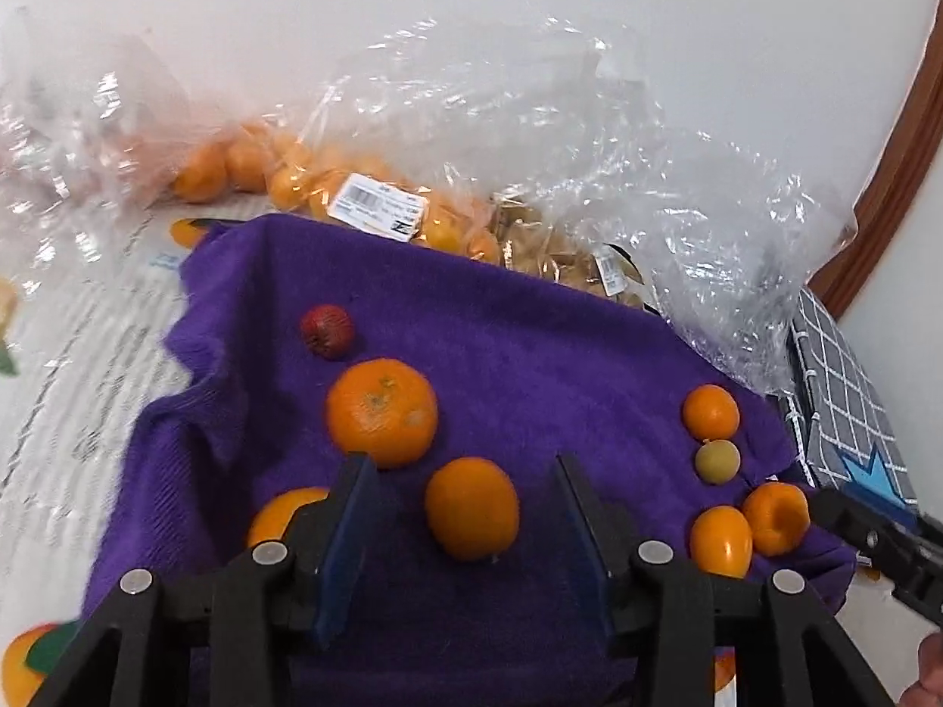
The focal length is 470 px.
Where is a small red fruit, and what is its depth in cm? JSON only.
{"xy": [328, 330], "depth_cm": 19.4}
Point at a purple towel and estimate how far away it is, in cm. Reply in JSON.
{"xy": [534, 371], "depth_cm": 25.7}
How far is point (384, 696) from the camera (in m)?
0.085
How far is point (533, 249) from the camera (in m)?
0.323
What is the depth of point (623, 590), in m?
0.070
